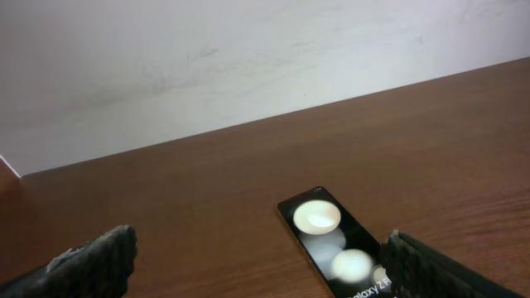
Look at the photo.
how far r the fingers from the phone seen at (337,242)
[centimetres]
Something like 22.2 cm.
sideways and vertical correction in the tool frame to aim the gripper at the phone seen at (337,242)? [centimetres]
It's 7.9 cm to the right and 14.7 cm down in the gripper's frame.
